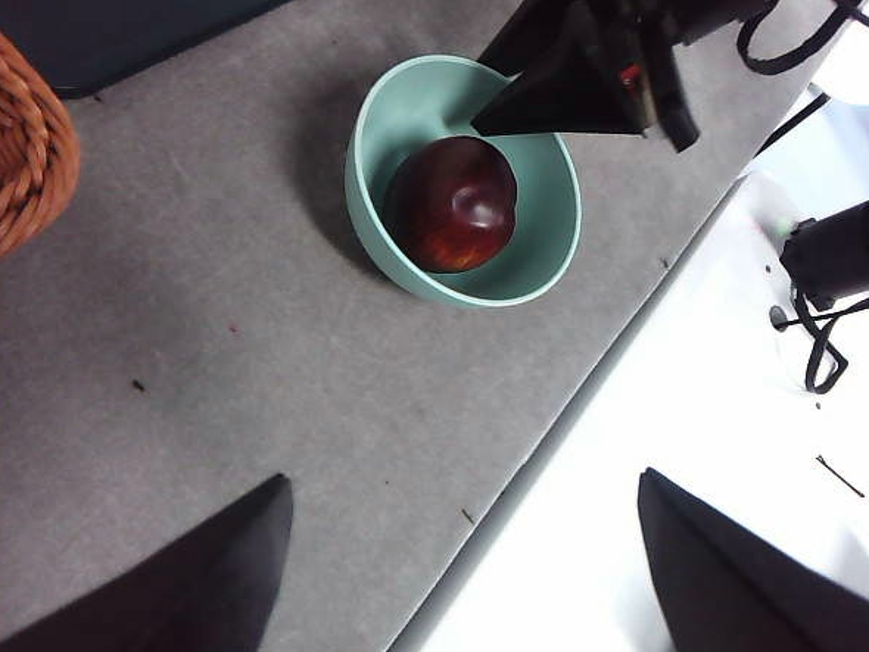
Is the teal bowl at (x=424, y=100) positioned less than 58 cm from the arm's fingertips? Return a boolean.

true

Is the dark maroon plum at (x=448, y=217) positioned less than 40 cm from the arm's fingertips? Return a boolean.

true

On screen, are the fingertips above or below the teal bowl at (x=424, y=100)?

below

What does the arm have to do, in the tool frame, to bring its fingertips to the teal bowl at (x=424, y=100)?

2.2 cm left / 6.1 cm up / 24.0 cm forward

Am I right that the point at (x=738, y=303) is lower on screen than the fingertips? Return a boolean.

false

